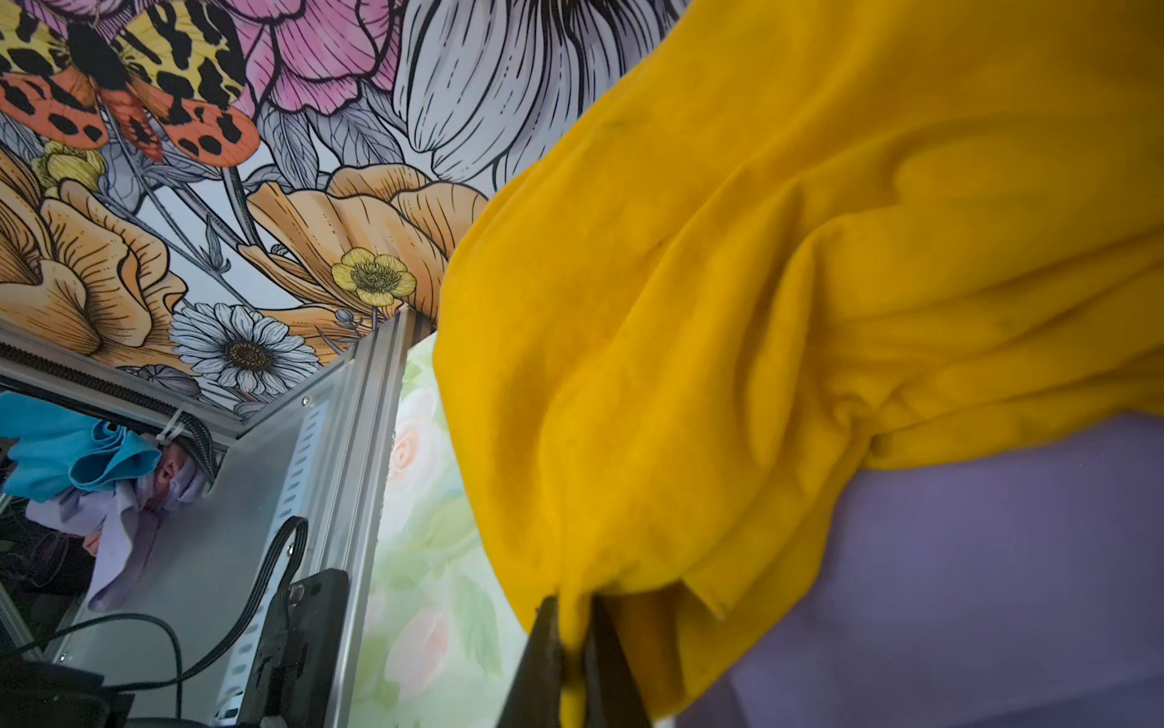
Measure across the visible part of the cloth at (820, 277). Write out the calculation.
Actual size ≈ 13.8 cm
Edge pixels: (671, 33), (934, 463)
Apparent size = sqrt((934 - 671)^2 + (463 - 33)^2) = 504 px
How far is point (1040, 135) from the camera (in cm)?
7.9
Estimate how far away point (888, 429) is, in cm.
9.1
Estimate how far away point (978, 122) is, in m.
0.086
